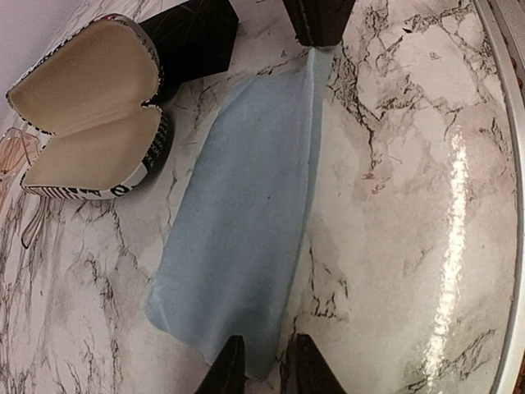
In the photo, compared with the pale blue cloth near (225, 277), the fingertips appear lower.
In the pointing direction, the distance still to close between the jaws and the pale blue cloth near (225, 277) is 2.8cm.
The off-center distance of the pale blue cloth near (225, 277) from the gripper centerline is 1.9cm left.
